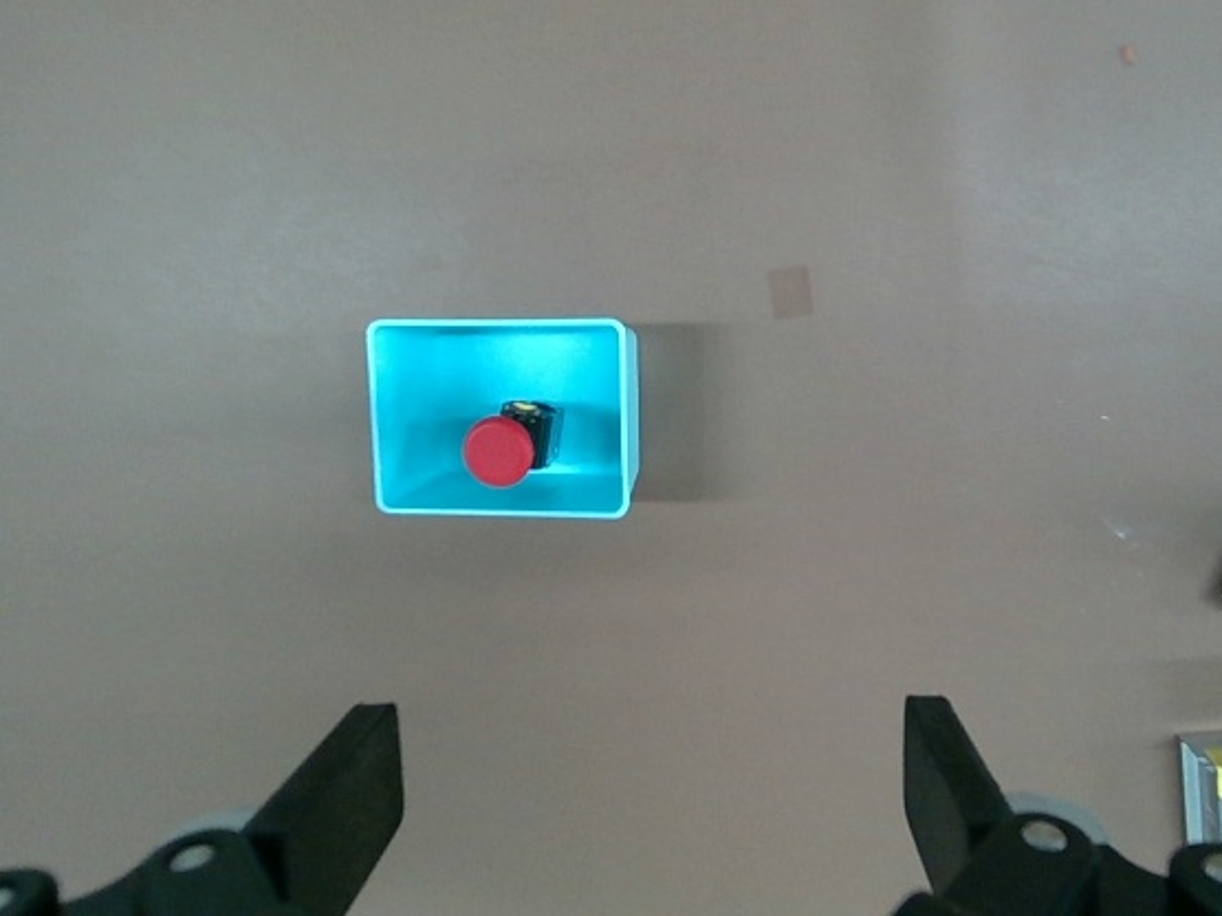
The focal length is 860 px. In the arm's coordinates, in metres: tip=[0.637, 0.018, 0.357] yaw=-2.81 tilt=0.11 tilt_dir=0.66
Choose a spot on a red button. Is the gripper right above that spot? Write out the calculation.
Red button: at (496, 443)
Where the gripper would land: (758, 424)
Gap right in the image: about -0.135 m
Gap up in the image: about 0.003 m
Image right, in the arm's axes = (cos(yaw), sin(yaw)) = (cos(-2.81), sin(-2.81)) = (-0.946, -0.326)
Image up, in the arm's axes = (-sin(yaw), cos(yaw)) = (0.326, -0.946)
Move = gap right * image right + gap up * image up = -0.135 * (-0.946, -0.326) + 0.003 * (0.326, -0.946) = (0.129, 0.041) m
Goal = tip + move = (0.637, 0.018) + (0.129, 0.041) = (0.766, 0.059) m
Distance to move = sqrt(0.129^2 + 0.041^2) = 0.135 m
Lined up (within 0.02 m)? 0.135 >= 0.02, so no
